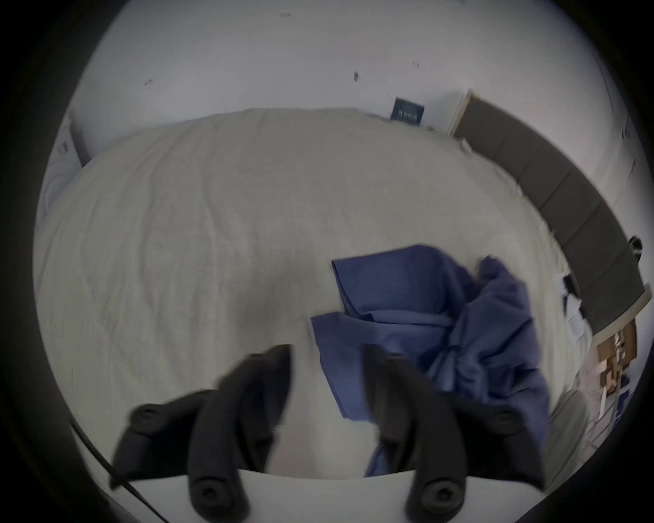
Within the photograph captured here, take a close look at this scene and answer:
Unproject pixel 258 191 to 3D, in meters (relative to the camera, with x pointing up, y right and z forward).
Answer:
(0.102, -0.100, 0.256)

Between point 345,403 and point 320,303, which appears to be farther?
point 320,303

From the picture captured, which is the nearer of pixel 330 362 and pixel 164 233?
pixel 330 362

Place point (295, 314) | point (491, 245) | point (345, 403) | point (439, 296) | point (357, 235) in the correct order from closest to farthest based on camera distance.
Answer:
point (345, 403)
point (295, 314)
point (439, 296)
point (357, 235)
point (491, 245)

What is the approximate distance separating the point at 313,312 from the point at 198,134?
0.561 meters

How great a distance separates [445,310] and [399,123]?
84.2 centimetres

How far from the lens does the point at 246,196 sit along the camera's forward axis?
24.8 cm

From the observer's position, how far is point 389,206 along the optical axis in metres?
0.280

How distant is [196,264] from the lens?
0.180m

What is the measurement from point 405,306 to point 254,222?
7.91 inches

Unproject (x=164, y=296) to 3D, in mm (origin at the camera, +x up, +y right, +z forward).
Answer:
(-36, -172, 154)

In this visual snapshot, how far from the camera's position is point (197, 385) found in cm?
12.1

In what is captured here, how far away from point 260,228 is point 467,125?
42.99 inches

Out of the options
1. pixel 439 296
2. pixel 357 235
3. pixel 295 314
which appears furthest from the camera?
pixel 357 235

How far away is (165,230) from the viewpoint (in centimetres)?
19.5

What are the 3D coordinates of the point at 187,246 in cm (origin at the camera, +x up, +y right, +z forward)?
(1.8, -16.6, 18.9)

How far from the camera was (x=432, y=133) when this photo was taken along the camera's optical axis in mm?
686

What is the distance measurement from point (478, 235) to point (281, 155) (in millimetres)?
401

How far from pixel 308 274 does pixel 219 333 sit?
0.349ft

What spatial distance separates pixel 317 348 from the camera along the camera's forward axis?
161mm

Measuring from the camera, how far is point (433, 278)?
0.694ft

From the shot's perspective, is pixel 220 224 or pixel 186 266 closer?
pixel 186 266

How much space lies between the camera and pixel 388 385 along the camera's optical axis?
2.73 inches
